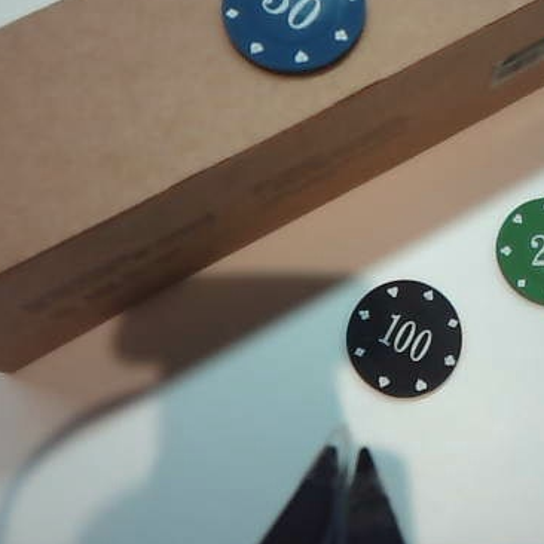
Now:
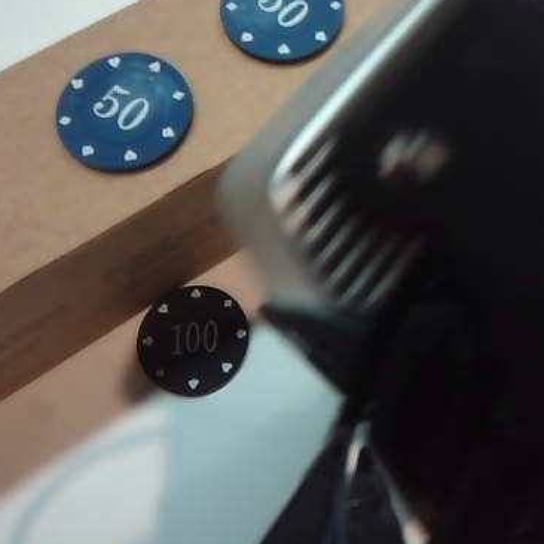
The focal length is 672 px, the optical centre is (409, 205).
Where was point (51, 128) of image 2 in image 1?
[217, 21]
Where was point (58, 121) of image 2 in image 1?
[225, 13]
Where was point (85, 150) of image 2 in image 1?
[253, 48]
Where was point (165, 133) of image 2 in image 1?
[338, 35]
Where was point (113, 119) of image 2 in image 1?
[283, 16]
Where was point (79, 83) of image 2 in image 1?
out of view
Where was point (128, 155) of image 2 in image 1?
[299, 56]
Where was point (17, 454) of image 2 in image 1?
[140, 365]
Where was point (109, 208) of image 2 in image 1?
[276, 112]
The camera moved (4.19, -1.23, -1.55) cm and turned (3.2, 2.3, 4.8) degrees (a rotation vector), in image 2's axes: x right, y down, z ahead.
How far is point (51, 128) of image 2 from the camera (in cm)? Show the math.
Match in image 1: (217, 21)
Lens distortion: small
Without the rotation = (217, 21) rotated by (-3.2, -2.3, -4.8) degrees = (177, 76)
Parallax in x = 177 - 51 = 126 px
Pixels from centre = 177 - 409 = -232 px
Depth = (focal length * move right - pixels from centre * move ahead) / parallax = (672 * 4.19 - (-232) * (-1.55)) / 126 = (2815.68 - 359.6) / 126 = 2456.08 / 126 = 19.5 cm
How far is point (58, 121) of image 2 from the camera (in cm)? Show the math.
Match in image 1: (225, 13)
Lens distortion: small
Without the rotation = (225, 13) rotated by (-3.2, -2.3, -4.8) degrees = (185, 68)
Parallax in x = 185 - 58 = 127 px
Pixels from centre = 185 - 409 = -224 px
Depth = (focal length * move right - pixels from centre * move ahead) / parallax = (672 * 4.19 - (-224) * (-1.55)) / 127 = (2815.68 - 347.2) / 127 = 2468.48 / 127 = 19.4 cm
